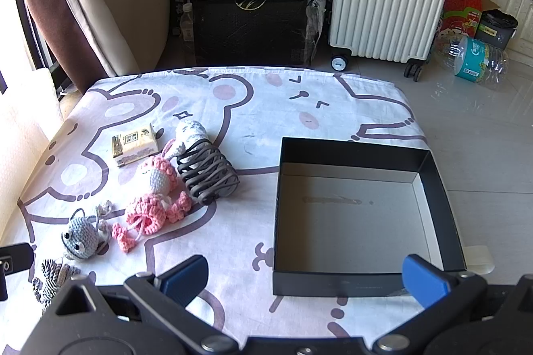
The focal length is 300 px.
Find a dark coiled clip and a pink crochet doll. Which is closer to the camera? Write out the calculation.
Dark coiled clip: at (207, 167), depth ~ 36.0 cm
Pink crochet doll: at (153, 200), depth ~ 31.6 cm
Comparison: 31.6 < 36.0
Answer: pink crochet doll
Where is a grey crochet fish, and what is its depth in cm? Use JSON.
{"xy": [80, 236], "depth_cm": 28.1}
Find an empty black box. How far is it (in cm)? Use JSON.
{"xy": [354, 153], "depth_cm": 38.4}
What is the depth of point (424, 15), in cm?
79.1
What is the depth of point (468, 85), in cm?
101.3
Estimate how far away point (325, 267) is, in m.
0.34
